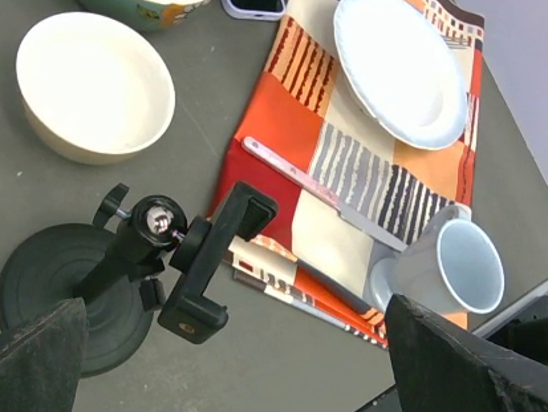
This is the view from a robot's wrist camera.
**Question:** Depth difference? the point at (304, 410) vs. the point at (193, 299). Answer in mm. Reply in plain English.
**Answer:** 226mm farther.

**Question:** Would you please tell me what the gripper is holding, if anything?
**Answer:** The gripper doesn't appear to be holding anything.

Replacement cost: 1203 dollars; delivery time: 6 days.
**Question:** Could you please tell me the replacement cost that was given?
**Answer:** The replacement cost given is 1203 dollars.

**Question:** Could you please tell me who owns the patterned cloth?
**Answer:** I'm sorry, but the photo can't show who owns the cloth.

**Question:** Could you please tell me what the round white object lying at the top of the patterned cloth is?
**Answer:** It looks like a white plate or shallow dish.

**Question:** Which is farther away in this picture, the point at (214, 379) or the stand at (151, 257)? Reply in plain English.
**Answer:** The point at (214, 379), it's more distant.

